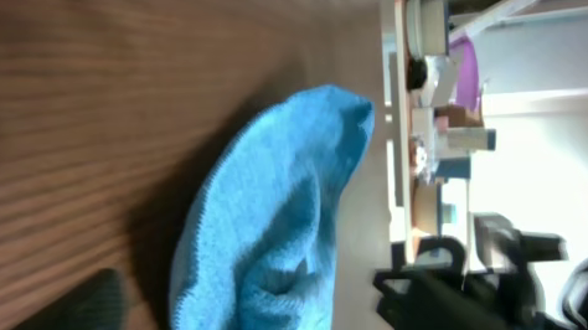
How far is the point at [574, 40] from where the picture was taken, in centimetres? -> 271.1
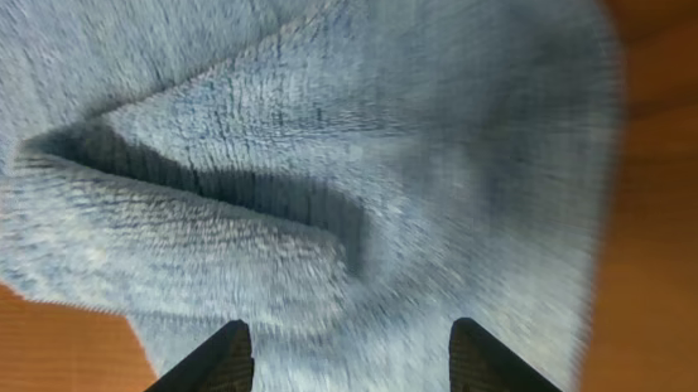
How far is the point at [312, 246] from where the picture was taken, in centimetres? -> 14.7
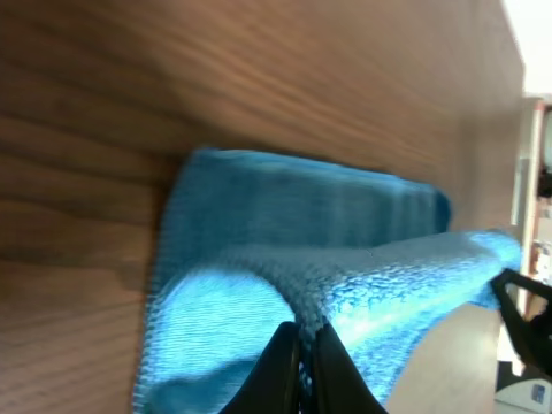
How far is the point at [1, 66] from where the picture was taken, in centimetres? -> 9.7
